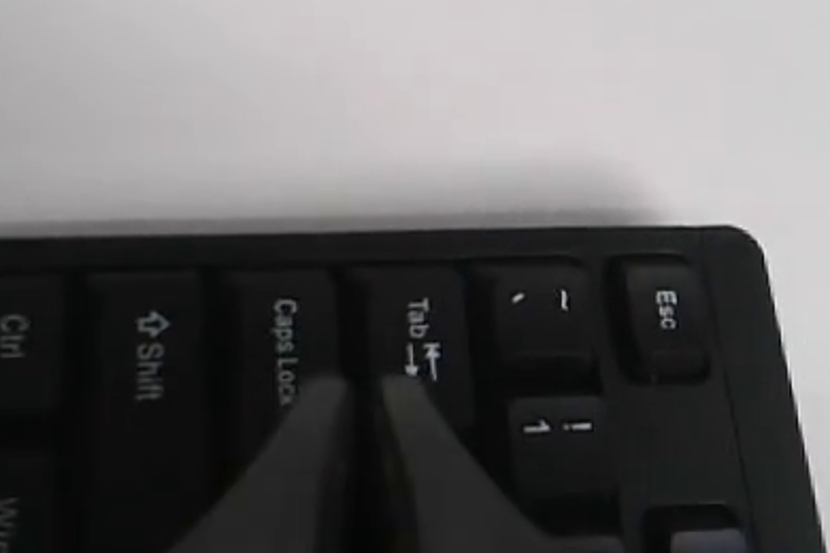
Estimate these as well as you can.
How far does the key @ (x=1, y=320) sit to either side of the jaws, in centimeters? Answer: Should be 4.9 centimeters to the left.
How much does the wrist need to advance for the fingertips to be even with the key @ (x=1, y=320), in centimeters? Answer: 3.1 centimeters.
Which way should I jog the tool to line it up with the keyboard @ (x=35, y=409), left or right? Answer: Going by the photo, left.
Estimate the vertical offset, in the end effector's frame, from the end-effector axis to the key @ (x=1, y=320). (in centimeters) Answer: Estimate: 0.9 centimeters up.
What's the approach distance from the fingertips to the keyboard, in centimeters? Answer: Roughly 2.2 centimeters ahead of the tips.
